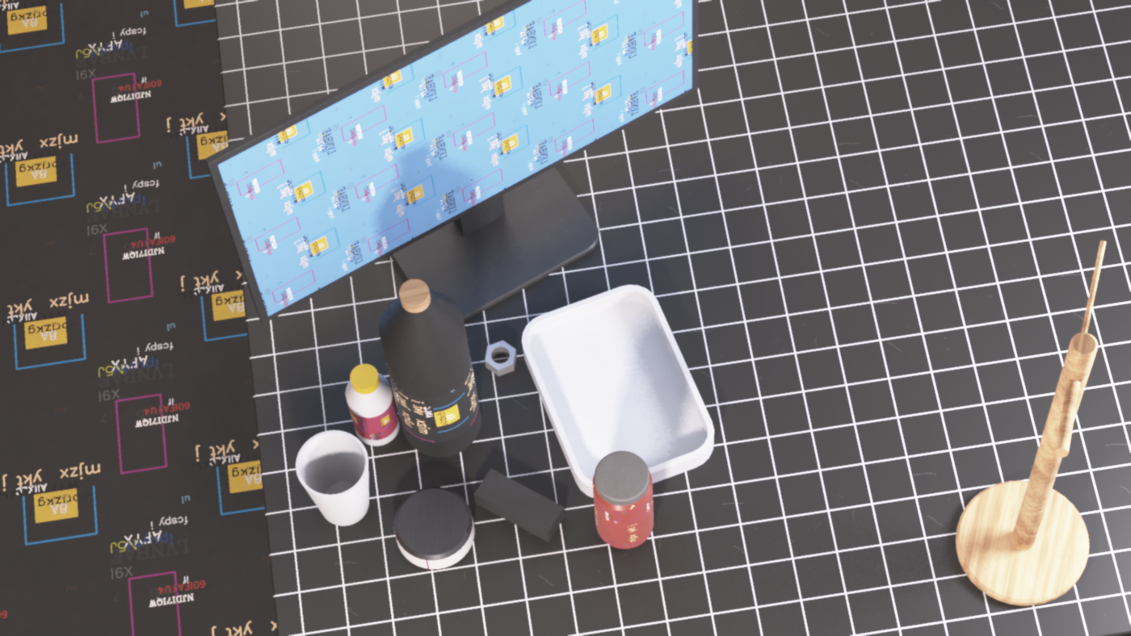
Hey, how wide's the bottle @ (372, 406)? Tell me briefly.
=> Maybe 0.05 m.
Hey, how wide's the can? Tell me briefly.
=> Maybe 0.08 m.
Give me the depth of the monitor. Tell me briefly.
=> Estimated at 2.71 m.
